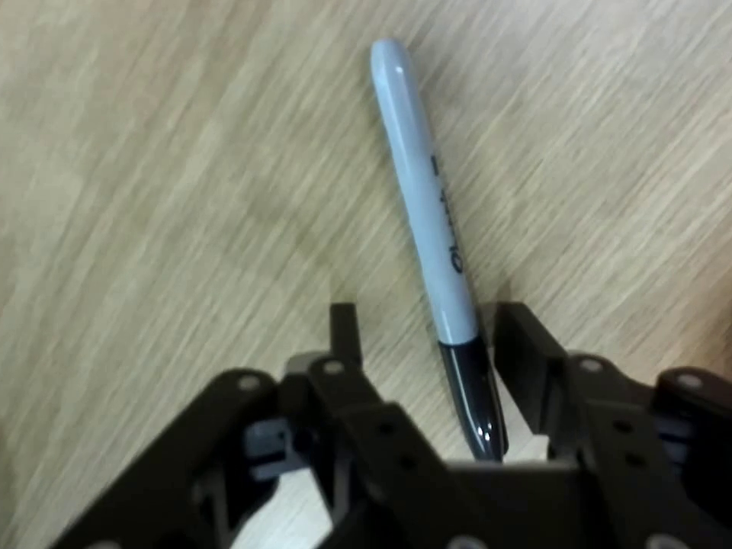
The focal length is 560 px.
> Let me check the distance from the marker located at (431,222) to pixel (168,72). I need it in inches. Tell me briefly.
As the crow flies, the marker located at (431,222) to pixel (168,72) is 3.1 in.
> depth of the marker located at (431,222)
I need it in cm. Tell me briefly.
The camera sees the marker located at (431,222) at a depth of 15.1 cm.
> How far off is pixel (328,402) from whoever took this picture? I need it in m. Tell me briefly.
Measured from the camera, pixel (328,402) is 0.111 m away.
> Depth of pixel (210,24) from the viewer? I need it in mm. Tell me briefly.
The range from the camera to pixel (210,24) is 140 mm.
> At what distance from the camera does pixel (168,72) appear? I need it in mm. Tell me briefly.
Seen from the camera, pixel (168,72) lies at a depth of 143 mm.
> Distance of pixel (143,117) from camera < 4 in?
no
